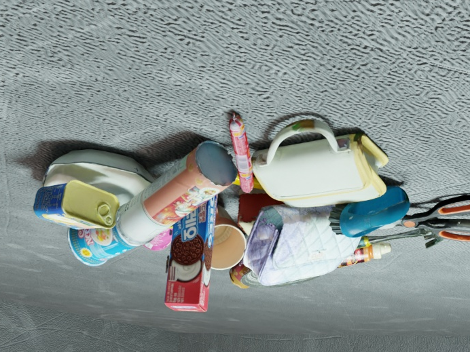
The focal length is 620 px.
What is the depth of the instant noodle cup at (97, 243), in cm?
104.7
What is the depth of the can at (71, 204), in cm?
96.5
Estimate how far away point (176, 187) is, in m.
0.85
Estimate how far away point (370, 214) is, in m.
0.87
